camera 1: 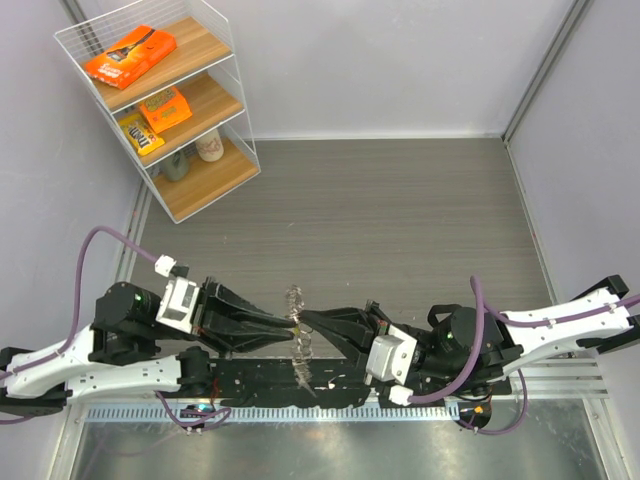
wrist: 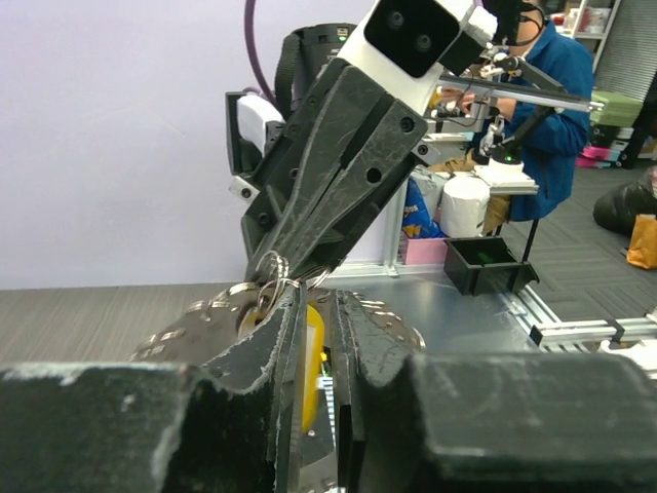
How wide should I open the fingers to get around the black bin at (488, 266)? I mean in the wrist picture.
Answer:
17.2cm
